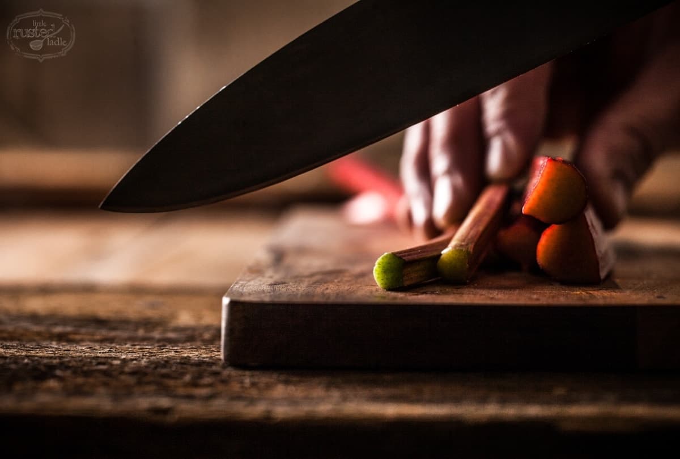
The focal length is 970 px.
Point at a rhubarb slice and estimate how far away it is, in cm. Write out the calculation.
Position in the image: (474, 235)
Opposite edges: (448, 281), (504, 184)
Size in pixels = √((504 - 448)² + (281 - 184)²) = 112 px
Physical size ≈ 4.6 cm
Distance = focal length × physical size / size in pixels = 970 × 4.6 / 112 = 39.8 cm
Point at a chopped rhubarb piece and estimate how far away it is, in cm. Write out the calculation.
Position in the image: (576, 251)
Opposite edges: (536, 254), (611, 247)
Size in pixels = √((611 - 536)² + (254 - 247)²) = 75 px
Physical size ≈ 3.1 cm
Distance = focal length × physical size / size in pixels = 970 × 3.1 / 75 = 40.1 cm
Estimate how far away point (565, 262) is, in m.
0.399
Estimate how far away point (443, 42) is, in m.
0.390
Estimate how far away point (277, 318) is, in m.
0.373
